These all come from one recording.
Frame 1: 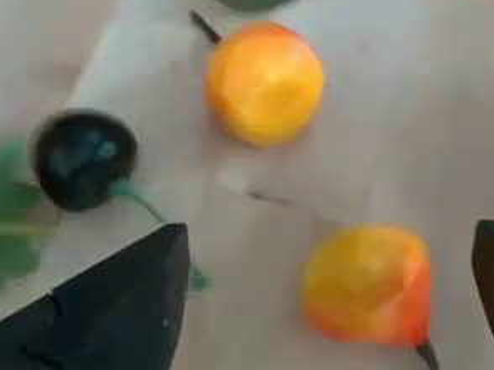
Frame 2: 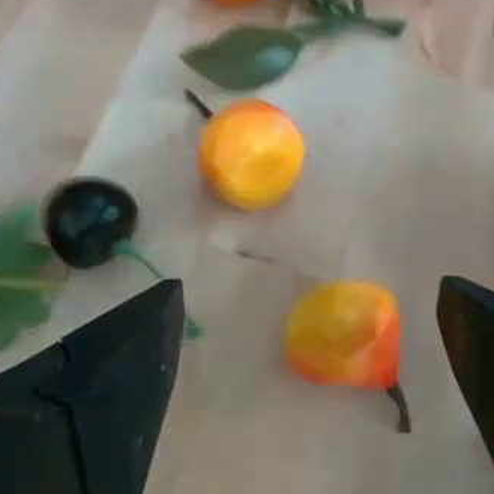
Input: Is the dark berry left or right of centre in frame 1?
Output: Left.
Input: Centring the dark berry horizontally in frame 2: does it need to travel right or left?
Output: Right.
